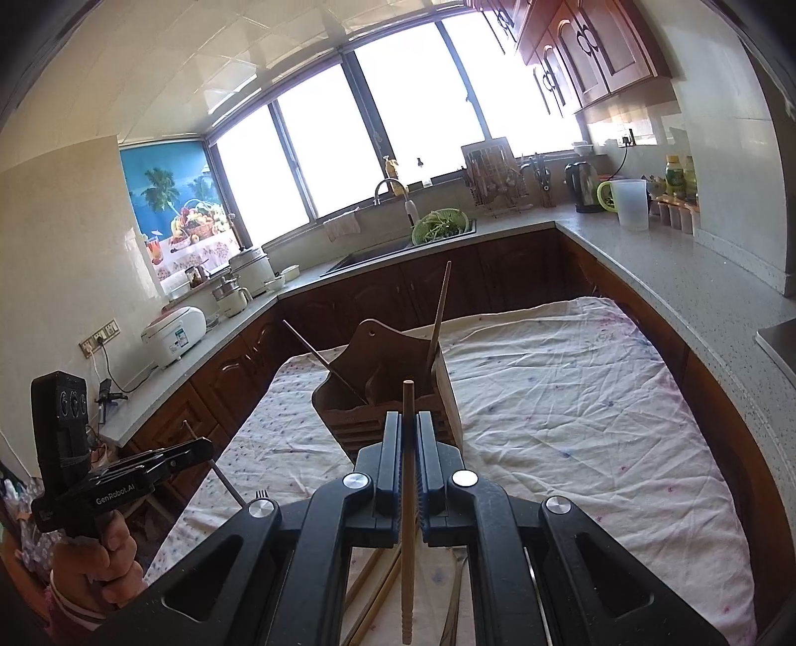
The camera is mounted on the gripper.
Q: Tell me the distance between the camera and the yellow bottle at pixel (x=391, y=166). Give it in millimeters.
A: 1625 mm
